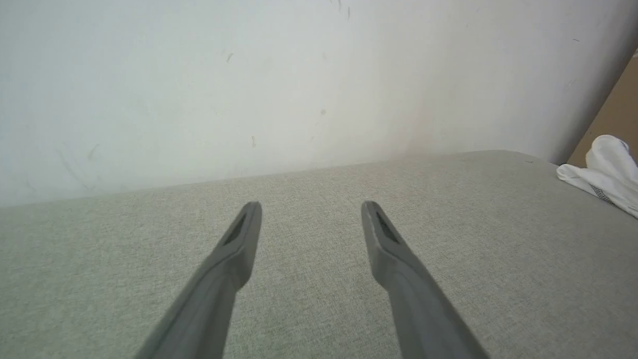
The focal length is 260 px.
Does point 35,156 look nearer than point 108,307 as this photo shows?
No

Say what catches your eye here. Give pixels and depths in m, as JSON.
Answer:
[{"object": "white wall", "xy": [196, 94], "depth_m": 0.369}, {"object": "garment", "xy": [611, 173], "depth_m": 0.329}]

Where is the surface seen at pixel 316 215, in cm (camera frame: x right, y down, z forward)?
(-0.3, 3.4, 24.1)

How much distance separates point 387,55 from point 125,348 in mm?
487

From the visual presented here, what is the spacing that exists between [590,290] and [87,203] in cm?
44.1

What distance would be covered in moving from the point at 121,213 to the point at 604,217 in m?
0.52

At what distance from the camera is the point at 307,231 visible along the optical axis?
220 millimetres

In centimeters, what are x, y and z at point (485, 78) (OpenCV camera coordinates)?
(36.7, -22.3, 55.6)

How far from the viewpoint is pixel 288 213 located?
243mm

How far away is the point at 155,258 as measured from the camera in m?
0.18

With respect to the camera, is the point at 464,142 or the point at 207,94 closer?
the point at 207,94

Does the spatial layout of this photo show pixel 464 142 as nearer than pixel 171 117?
No

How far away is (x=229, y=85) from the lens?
37.9cm

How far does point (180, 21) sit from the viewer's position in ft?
1.04

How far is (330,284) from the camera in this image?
0.17m

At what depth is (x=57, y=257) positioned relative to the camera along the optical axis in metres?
0.18

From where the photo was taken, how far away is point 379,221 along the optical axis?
92 millimetres
